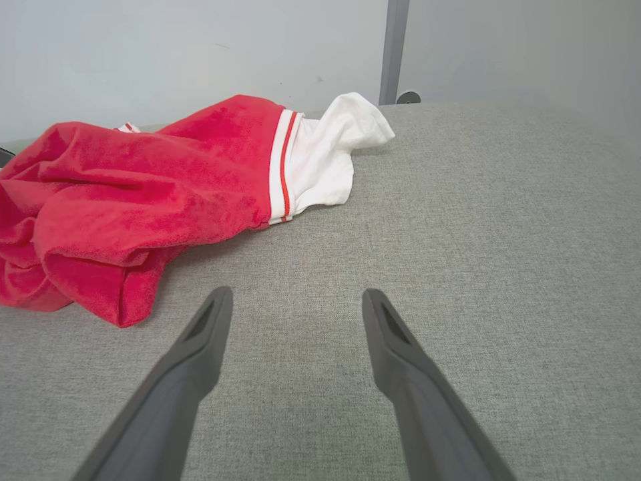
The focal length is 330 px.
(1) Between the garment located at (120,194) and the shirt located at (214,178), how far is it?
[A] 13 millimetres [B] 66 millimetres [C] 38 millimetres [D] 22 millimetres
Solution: [B]
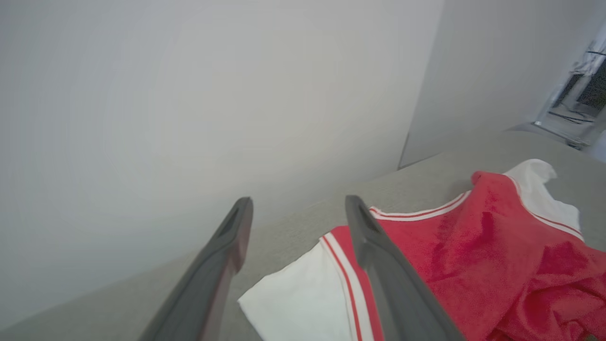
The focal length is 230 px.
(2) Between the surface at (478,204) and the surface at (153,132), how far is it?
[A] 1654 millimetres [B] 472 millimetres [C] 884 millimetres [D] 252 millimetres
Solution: [B]
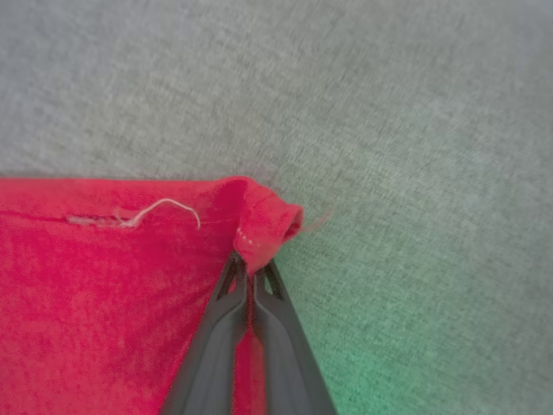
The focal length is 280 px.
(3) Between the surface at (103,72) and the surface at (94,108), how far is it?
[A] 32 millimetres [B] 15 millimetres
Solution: [B]
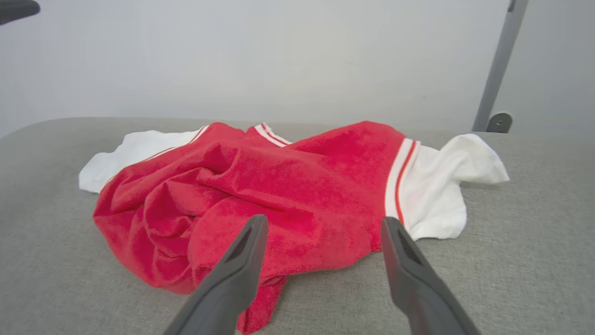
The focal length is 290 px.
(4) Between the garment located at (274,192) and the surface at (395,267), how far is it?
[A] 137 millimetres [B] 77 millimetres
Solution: [A]
